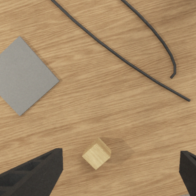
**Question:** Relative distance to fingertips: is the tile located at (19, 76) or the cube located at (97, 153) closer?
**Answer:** the cube

